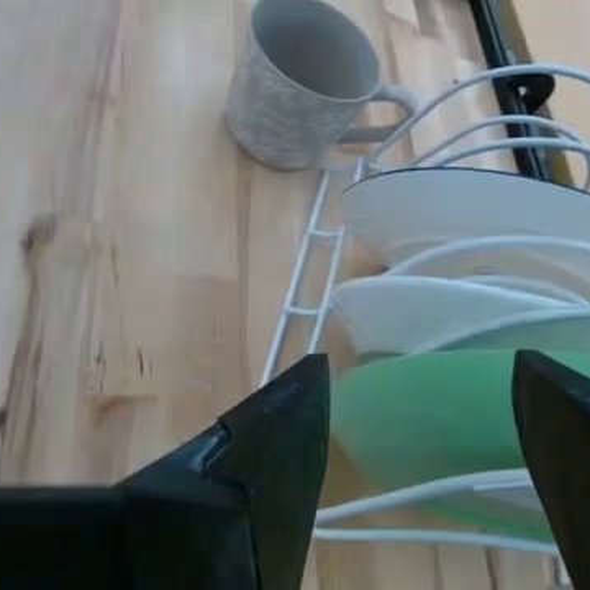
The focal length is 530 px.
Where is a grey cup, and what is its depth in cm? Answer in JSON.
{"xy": [305, 95], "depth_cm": 35.6}
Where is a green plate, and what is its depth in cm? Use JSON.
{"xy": [422, 403], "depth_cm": 20.3}
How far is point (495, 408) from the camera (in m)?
0.19
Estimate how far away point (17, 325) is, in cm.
29.6
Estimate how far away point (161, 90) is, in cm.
41.0
